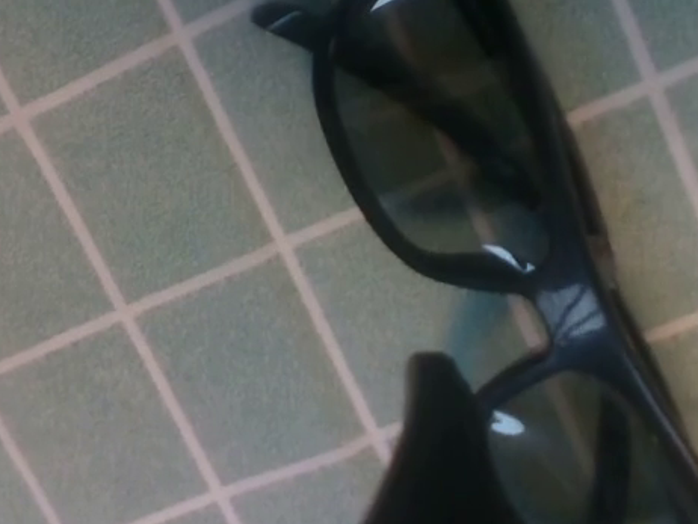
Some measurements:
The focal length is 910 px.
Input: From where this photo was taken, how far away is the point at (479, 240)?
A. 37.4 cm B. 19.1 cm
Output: B
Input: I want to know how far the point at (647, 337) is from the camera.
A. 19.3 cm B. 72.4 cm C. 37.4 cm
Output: A
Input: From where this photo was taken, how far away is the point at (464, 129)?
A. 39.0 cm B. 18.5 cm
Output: B
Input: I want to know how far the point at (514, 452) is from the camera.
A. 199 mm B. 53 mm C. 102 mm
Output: A
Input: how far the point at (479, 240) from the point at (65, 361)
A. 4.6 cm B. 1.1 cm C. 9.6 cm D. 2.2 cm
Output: C
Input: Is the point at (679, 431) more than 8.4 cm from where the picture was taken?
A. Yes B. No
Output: A
